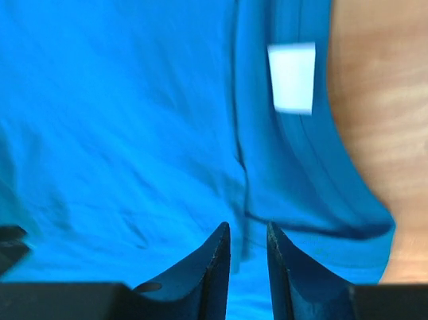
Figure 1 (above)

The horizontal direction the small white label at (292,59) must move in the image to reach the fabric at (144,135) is left.
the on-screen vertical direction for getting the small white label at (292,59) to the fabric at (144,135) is down
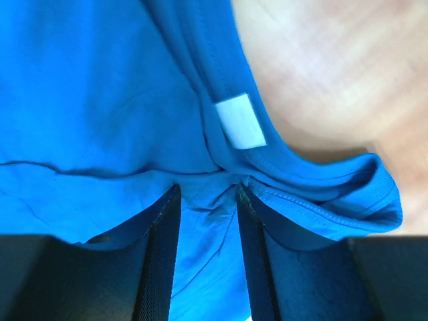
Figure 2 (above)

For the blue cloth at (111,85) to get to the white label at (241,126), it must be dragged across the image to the right.
